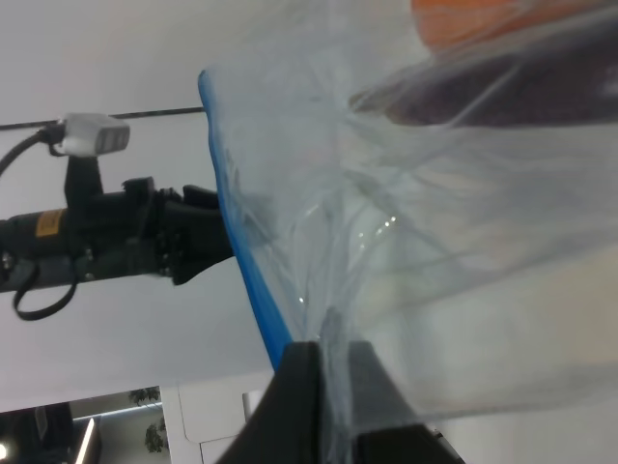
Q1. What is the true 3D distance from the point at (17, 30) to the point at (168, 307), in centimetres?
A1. Approximately 34.4 centimetres.

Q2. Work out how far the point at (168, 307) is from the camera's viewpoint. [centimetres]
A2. That's 72.0 centimetres.

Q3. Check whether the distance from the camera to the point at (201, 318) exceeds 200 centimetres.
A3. Nope.

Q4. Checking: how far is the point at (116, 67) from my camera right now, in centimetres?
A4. The point at (116, 67) sits about 61.7 centimetres away.

